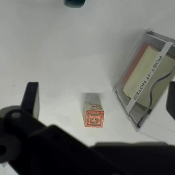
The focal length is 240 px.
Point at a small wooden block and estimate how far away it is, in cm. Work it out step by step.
Pixel: (93, 114)
Edges: (93, 102), (93, 126)
Span in pixels = 126 - 102 = 24 px
Actual span ≈ 4.0 cm
Distance = focal length * actual span / span in pixels = 240 * 4.0 / 24 = 40.0 cm
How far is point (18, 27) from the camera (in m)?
0.380
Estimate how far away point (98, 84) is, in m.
0.410
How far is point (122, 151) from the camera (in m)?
0.093
